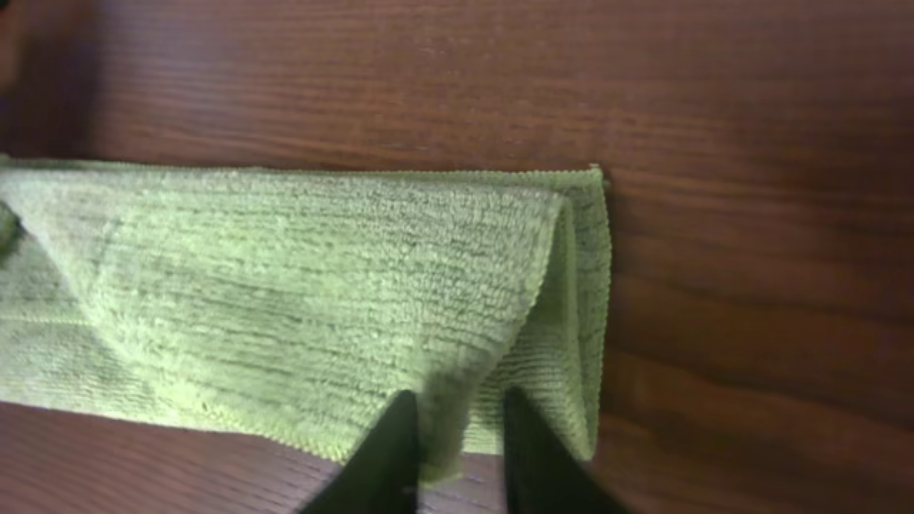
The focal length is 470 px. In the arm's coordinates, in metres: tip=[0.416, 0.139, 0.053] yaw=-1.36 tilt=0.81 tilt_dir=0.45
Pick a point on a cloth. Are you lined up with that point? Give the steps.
Cloth: pixel (329, 299)
Spot straight below the gripper: (492, 426)
Error right in the picture ≈ -0.054 m
Error up in the picture ≈ 0.040 m
Picture right, in the arm's axes = (cos(yaw), sin(yaw)) = (cos(-1.36), sin(-1.36)) = (0.209, -0.978)
Picture up, in the arm's axes = (-sin(yaw), cos(yaw)) = (0.978, 0.209)
Move = error right · picture right + error up · picture up = -0.054 · (0.209, -0.978) + 0.040 · (0.978, 0.209) = (0.028, 0.061) m
Goal = tip + move = (0.416, 0.139) + (0.028, 0.061) = (0.444, 0.200) m
Length of the move = √(0.028² + 0.061²) = 0.067 m
Lined up (within 0.02 m)? 0.067 ≥ 0.02, so no
